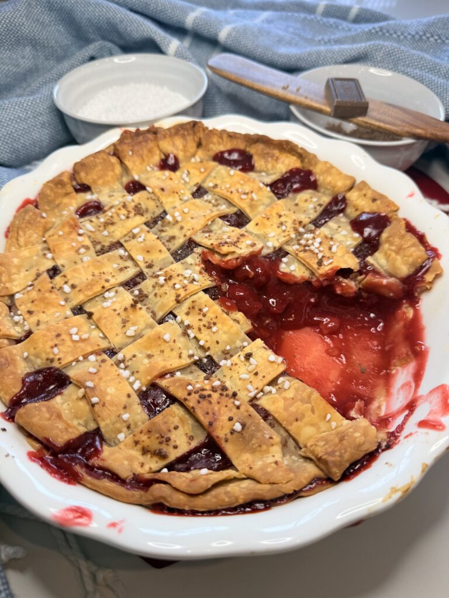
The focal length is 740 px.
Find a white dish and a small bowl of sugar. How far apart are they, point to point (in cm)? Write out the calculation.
White dish: pixel (375, 91), depth: about 56.1 cm
Small bowl of sugar: pixel (128, 93), depth: about 57.7 cm
Gap across the image: about 18.9 cm
Depth gap = 57.7 - 56.1 = 1.6 cm
Distance = sqrt(gap across the image^2 + depth gap^2) = sqrt(18.9^2 + 1.6^2) = 19.0 cm
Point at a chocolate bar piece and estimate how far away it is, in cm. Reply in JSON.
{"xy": [345, 98], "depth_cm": 50.1}
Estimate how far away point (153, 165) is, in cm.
49.8
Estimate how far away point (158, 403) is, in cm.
39.6
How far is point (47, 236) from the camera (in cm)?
45.2
